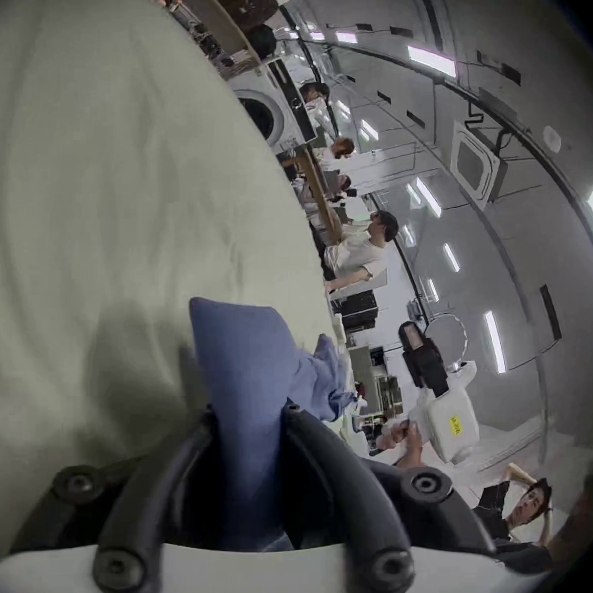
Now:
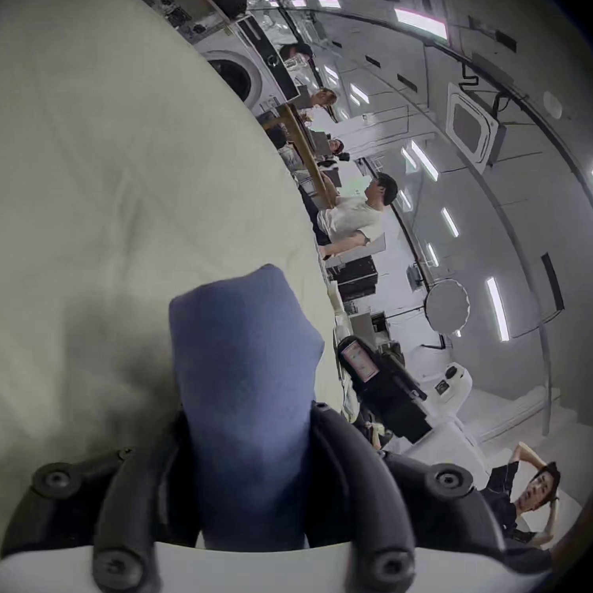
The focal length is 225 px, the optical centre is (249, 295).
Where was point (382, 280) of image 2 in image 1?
[382, 314]
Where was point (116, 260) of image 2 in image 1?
[230, 285]
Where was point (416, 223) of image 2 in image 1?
[418, 259]
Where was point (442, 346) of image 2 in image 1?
hidden
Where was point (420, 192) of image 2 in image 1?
[423, 228]
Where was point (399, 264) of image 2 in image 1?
[399, 298]
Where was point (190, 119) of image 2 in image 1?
[245, 178]
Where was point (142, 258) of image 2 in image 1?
[238, 285]
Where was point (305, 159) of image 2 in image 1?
[316, 196]
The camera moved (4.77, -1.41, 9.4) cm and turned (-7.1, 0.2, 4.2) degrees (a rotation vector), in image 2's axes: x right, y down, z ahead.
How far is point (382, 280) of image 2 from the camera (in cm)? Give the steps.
Same point in image 1: (382, 314)
Lens distortion: too large to triangulate
Depth by eye ≈ 586.3 cm
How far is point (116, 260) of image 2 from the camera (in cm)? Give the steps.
Same point in image 1: (230, 285)
Lens distortion: too large to triangulate
Depth by eye ≈ 10.0 cm
